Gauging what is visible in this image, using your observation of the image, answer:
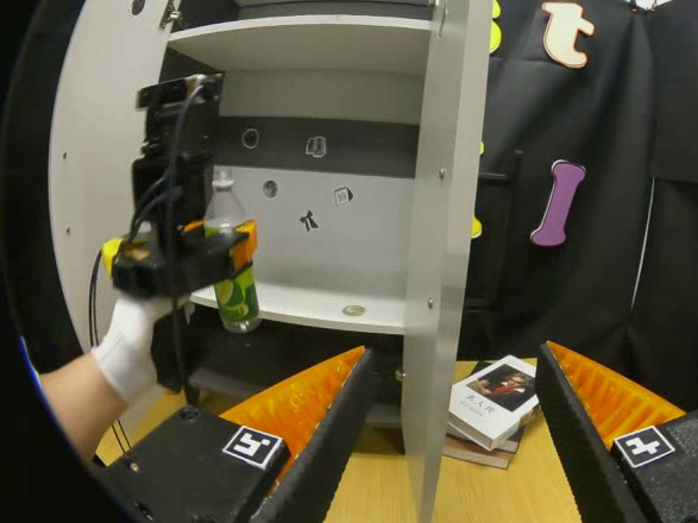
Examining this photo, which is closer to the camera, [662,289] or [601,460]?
[601,460]

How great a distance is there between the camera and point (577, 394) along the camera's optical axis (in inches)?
3.73

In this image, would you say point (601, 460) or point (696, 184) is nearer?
point (601, 460)

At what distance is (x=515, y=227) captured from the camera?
3.119ft

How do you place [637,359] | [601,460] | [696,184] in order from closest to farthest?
[601,460] → [696,184] → [637,359]

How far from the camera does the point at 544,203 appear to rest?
3.012 feet

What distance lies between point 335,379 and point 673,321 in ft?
3.873

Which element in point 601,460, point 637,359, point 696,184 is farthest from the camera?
point 637,359

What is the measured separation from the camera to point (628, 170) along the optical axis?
0.842 meters

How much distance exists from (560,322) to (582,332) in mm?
109

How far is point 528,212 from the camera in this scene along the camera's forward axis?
93.2cm

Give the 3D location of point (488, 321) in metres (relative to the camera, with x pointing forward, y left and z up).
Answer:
(1.052, -0.422, -0.220)

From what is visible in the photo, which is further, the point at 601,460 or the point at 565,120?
the point at 565,120

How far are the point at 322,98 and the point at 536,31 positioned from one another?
2.362 feet

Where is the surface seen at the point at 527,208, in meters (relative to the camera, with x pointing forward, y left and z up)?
(0.929, -0.503, 0.169)

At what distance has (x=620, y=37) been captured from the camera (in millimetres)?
682

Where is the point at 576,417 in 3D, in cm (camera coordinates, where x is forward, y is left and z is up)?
(8.4, -6.4, -5.8)

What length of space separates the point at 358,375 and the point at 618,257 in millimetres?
1176

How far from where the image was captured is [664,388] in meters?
0.752

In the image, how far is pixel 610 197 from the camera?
0.881 metres

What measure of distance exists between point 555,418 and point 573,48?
1169 mm

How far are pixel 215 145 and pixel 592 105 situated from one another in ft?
3.421

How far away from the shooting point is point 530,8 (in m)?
0.706
